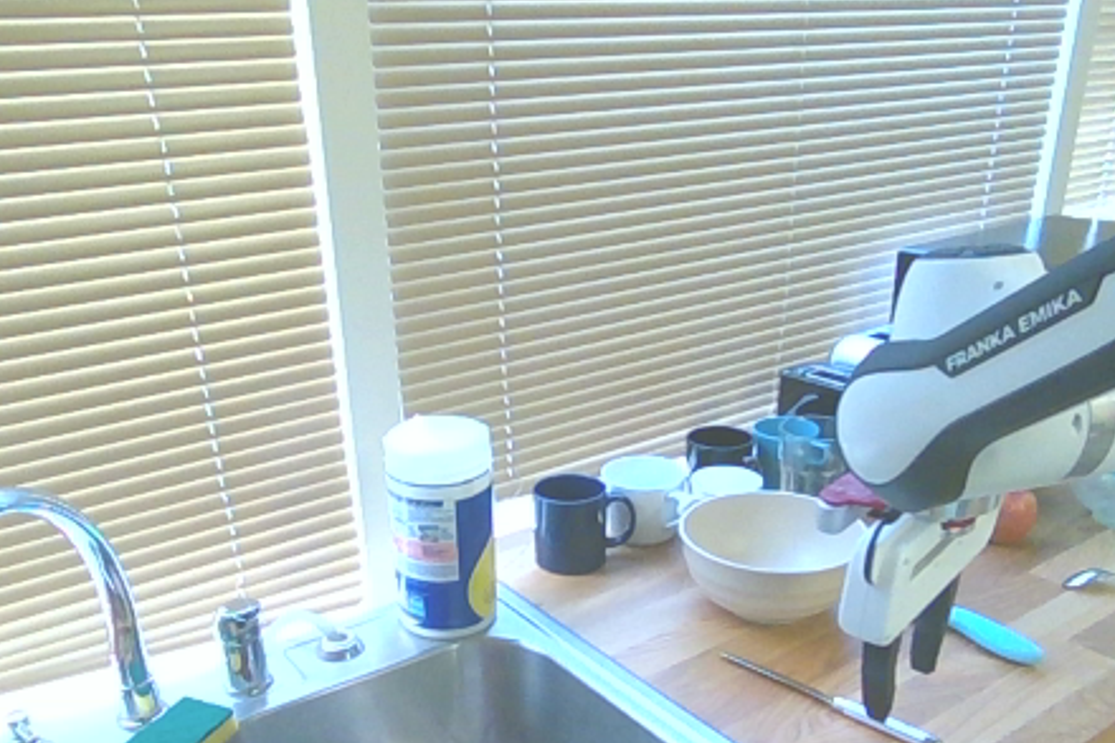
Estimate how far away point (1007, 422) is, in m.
0.498
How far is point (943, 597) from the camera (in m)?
0.786
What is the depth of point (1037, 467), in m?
0.563
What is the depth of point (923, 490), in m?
0.557
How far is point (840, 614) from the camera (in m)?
0.694
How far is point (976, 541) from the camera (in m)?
0.775
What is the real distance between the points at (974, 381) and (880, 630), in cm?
22.5
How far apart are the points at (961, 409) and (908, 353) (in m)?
0.051
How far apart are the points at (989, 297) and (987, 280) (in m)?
0.011
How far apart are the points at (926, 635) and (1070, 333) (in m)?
0.407
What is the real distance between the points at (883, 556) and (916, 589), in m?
0.056
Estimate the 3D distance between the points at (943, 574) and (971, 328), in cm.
28.4
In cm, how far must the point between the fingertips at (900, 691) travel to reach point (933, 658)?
4.3
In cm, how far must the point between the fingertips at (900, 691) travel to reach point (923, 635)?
5.1
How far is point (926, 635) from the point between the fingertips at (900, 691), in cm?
5.1
